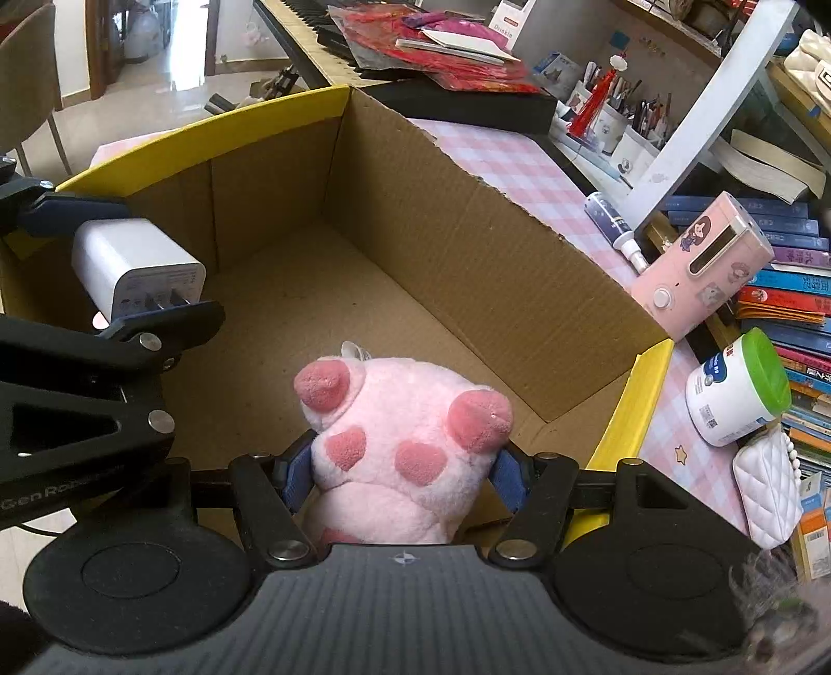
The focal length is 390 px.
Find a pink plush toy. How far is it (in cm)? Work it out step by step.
Position in the image: (405, 448)
Opposite edges: (312, 451), (497, 450)
Size in pixels = √((497 - 312)² + (451 - 450)²) = 185 px
Real size ≈ 5.9 cm
Depth = focal length · real size / size in pixels = 390 · 5.9 / 185 = 12.4 cm
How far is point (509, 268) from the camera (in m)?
0.201
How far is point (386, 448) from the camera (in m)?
0.116
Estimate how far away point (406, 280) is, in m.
0.264
